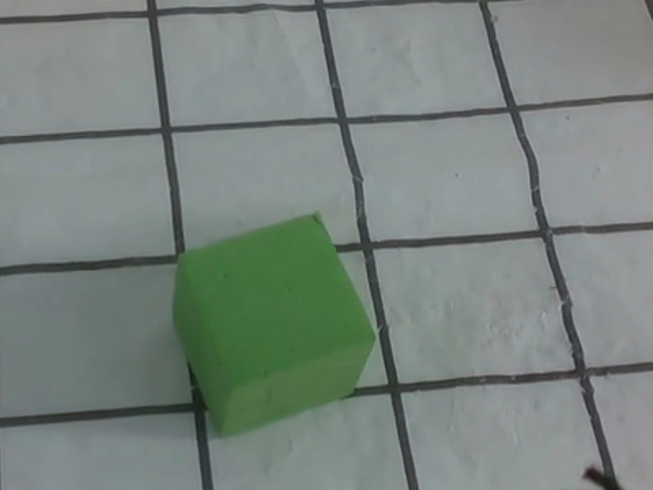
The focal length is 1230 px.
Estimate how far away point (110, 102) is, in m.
0.339
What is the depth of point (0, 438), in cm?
29.0
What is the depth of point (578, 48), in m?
0.364
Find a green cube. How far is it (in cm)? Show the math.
Location: (271, 323)
Edges: (184, 352), (356, 292)
Apparent size = √((356 − 184)² + (352 − 292)²) = 182 px
Physical size ≈ 4.4 cm
Depth = focal length × physical size / apparent size = 1230 × 4.4 / 182 = 29.7 cm
